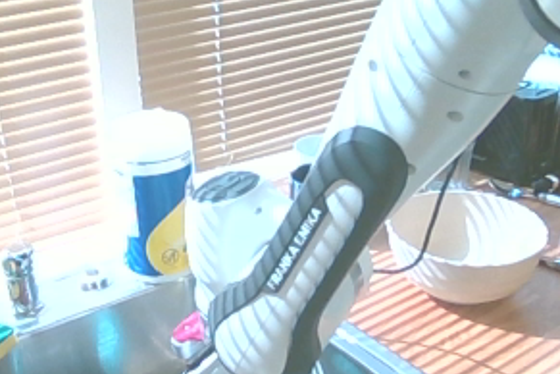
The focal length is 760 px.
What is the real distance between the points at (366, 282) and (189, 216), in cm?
17.2
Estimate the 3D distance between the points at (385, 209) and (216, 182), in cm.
22.7
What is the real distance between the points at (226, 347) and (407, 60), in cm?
27.1
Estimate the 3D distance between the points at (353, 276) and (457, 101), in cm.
21.6
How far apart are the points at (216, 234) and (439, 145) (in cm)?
24.3
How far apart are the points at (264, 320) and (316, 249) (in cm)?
8.0
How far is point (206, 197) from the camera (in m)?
0.700
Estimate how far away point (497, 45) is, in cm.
47.1
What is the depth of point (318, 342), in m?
0.610
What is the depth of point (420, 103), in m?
0.507
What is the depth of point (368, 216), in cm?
52.6
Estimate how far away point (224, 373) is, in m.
0.751
